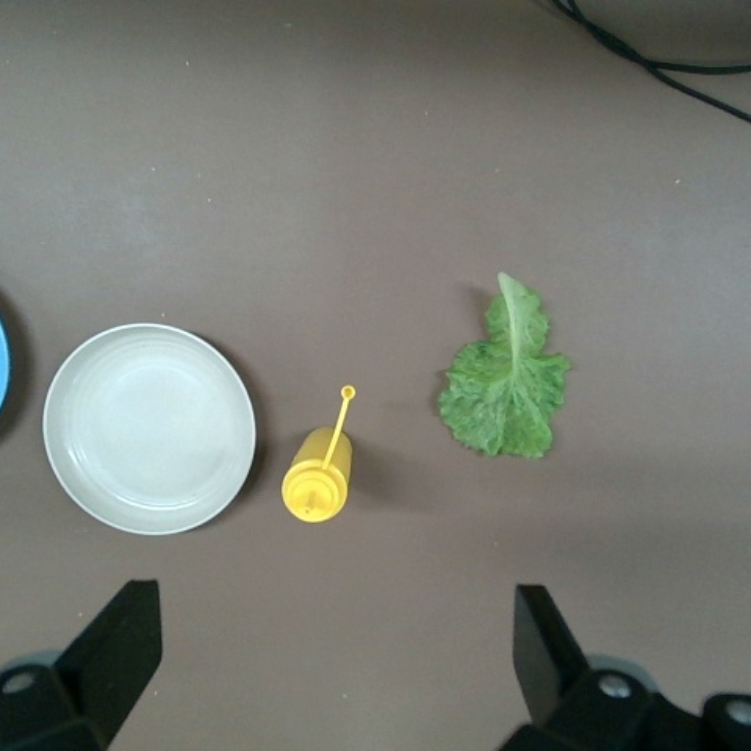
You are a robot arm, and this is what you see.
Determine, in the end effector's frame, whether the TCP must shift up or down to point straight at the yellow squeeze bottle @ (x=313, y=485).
down
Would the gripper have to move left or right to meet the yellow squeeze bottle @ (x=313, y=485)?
left
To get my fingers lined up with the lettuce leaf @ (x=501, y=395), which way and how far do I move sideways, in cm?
right by 12.3cm
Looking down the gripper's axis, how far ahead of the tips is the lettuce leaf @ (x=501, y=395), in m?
0.393m
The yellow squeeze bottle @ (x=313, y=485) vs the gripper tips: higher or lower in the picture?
higher
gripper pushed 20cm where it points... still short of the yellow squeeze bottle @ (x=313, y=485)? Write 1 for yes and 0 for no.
1
